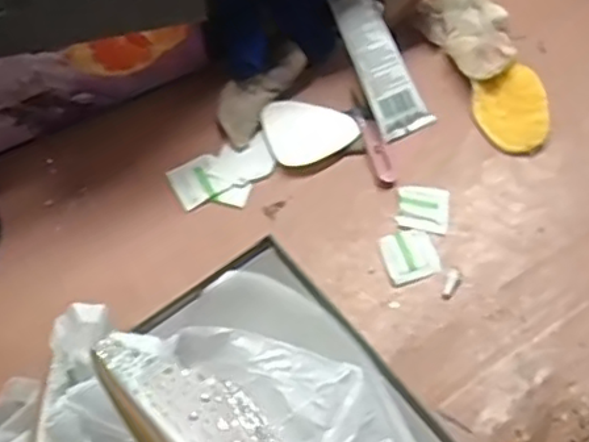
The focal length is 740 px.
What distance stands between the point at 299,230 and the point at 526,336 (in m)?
0.203

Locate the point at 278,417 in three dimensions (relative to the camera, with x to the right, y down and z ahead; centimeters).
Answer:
(-0.9, 11.7, 44.4)

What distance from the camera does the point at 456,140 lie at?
657 millimetres

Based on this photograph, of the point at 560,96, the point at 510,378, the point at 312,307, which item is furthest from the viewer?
the point at 560,96

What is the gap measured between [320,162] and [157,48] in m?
0.170

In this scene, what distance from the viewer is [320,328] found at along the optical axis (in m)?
0.482

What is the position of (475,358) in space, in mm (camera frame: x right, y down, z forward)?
(138, 105, 554)

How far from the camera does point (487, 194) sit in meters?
0.630

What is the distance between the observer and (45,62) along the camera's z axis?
602mm

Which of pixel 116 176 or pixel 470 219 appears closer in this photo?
pixel 470 219

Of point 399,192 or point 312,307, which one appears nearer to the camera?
point 312,307

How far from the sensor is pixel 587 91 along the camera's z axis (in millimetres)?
675

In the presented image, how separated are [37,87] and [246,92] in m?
0.171

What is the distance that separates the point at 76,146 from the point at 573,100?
460 mm

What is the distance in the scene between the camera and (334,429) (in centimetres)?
44.4

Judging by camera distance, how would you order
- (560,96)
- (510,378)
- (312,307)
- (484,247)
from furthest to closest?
(560,96)
(484,247)
(510,378)
(312,307)

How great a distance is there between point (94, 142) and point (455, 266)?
13.57 inches

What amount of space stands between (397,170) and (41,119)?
307mm

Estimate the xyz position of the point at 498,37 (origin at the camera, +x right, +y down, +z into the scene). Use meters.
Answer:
(0.197, -0.177, 0.693)

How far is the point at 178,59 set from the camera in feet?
2.217

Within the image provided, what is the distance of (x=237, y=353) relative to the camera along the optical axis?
45.5 centimetres

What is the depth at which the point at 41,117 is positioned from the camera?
64.4cm

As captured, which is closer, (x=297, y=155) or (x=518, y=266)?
(x=518, y=266)
